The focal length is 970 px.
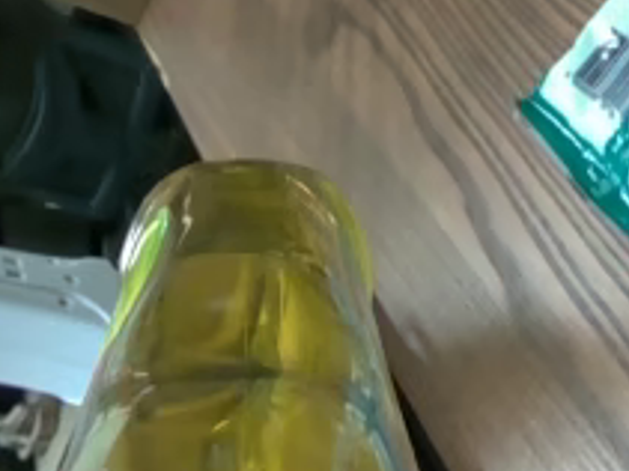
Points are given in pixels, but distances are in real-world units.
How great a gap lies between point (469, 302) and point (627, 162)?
12.4 centimetres

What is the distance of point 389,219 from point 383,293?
4.6 centimetres

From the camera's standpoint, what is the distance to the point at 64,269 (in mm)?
469

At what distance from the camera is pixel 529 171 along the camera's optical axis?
507mm

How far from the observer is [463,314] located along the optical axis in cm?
52.9

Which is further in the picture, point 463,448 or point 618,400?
point 463,448

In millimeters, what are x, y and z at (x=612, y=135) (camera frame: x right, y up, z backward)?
(132, 45, -446)

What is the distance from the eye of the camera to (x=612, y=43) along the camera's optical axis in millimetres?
450

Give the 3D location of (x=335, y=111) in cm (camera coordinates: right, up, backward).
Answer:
(1.3, 8.4, -66.4)

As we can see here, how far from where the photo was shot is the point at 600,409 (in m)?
0.45

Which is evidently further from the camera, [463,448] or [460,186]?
[460,186]

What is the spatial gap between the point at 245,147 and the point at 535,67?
0.30m

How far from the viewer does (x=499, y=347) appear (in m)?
0.50

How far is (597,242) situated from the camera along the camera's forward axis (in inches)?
18.26

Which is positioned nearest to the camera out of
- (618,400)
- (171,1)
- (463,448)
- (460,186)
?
(618,400)

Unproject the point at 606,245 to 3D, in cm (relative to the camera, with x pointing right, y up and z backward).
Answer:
(13.3, -0.5, -45.9)

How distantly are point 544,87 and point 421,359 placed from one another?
16.6 centimetres

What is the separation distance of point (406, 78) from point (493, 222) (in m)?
0.13

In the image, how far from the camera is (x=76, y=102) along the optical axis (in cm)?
199.8

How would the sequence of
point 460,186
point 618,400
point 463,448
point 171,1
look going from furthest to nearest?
point 171,1, point 460,186, point 463,448, point 618,400

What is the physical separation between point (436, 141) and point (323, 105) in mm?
130

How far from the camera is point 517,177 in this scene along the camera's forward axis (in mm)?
513
